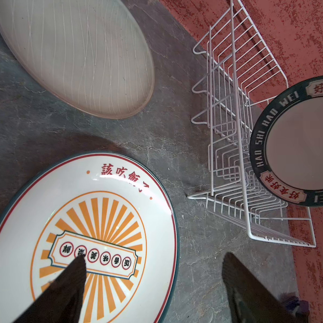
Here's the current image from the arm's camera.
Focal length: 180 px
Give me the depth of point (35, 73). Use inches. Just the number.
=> 7.0
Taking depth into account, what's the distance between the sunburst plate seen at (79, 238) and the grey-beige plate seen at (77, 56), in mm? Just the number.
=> 206
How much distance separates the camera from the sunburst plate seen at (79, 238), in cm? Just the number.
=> 18.5
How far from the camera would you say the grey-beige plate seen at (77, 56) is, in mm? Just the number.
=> 227
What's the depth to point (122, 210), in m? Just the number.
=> 0.224
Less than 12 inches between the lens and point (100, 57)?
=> yes
